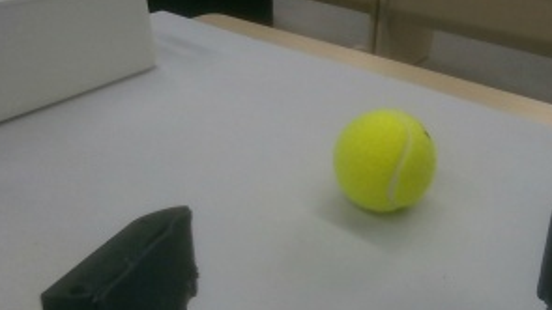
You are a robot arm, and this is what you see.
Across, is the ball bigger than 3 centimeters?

Yes.

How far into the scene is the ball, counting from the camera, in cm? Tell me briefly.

Along the camera's viewing axis, the ball is 24 centimeters out.

